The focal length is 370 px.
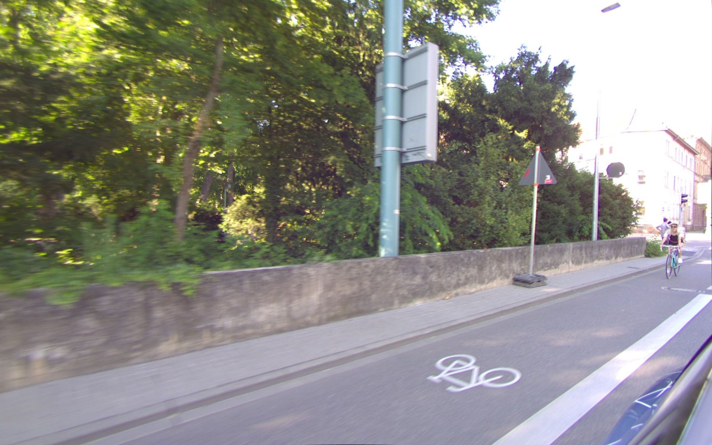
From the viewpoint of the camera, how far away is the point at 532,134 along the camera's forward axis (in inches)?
444

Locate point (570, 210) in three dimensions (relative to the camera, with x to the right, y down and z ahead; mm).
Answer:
(8015, -276, 13481)

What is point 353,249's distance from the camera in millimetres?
7434

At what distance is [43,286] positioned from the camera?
308 centimetres

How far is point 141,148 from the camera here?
8331 mm

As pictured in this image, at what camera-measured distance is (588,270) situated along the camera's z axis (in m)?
10.3

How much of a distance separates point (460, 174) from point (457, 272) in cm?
445

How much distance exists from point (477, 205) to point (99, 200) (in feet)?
28.3

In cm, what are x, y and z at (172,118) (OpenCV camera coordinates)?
(-289, -156, 596)

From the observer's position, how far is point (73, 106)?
6.74 meters

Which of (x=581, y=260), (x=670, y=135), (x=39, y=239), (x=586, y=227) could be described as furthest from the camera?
(x=670, y=135)

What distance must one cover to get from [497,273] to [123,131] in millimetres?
8334

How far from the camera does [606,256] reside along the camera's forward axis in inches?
479

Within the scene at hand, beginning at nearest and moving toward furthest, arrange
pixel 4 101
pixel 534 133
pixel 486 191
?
pixel 4 101 < pixel 486 191 < pixel 534 133

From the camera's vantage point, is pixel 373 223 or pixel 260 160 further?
pixel 260 160

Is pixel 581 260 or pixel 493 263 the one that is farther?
pixel 581 260

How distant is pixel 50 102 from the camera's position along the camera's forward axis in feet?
21.7

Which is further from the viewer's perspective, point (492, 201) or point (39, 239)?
point (492, 201)

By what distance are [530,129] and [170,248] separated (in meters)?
12.2

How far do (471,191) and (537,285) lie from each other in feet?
9.45

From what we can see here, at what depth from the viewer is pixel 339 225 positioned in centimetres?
737

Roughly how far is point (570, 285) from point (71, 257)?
11.4 m

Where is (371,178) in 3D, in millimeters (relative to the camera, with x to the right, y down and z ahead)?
(445, -864, 8278)
